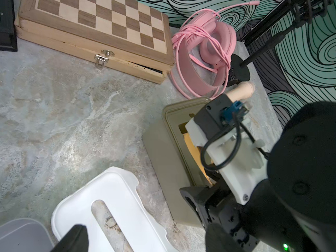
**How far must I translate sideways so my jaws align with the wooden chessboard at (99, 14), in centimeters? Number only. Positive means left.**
+8.8

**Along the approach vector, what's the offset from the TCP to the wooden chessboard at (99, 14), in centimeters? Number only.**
33.4

